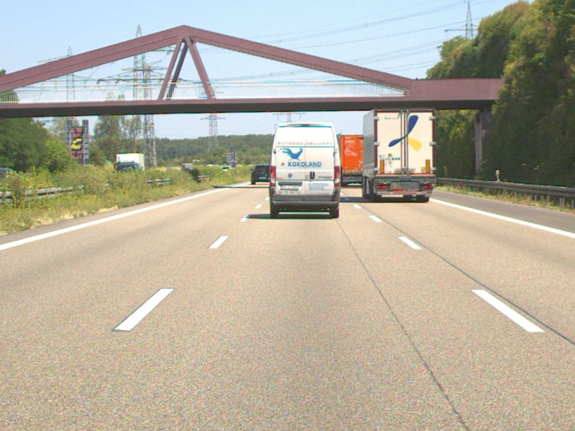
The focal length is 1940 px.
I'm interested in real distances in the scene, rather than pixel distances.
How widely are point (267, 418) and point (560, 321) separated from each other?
305 inches

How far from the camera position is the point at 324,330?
710 inches

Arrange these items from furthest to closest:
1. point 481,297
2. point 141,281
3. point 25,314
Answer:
1. point 141,281
2. point 481,297
3. point 25,314

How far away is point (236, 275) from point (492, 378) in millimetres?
12662

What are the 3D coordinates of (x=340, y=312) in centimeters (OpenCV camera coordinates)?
(53, 97, 1968)

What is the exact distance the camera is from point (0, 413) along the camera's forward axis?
38.8 feet

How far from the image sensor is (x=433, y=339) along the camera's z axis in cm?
1689

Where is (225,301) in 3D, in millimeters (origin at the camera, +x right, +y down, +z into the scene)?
(-679, 943, 21311)

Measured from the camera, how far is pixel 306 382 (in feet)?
44.5

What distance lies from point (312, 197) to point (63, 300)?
1298 inches

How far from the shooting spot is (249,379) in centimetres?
1363

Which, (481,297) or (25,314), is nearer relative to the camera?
(25,314)

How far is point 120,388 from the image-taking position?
514 inches

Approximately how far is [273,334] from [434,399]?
4.82 metres

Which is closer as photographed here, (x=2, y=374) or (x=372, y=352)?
(x=2, y=374)

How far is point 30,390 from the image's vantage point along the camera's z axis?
12.9 meters

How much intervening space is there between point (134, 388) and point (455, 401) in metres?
2.19

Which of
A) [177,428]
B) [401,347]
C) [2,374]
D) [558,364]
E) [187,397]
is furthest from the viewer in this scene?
[401,347]

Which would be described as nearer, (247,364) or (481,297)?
(247,364)

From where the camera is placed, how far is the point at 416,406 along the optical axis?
485 inches

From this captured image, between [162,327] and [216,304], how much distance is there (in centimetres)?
271

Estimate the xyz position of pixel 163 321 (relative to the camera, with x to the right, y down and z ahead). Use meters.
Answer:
(-1.19, 1.01, 18.63)

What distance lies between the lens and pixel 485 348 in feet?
52.4
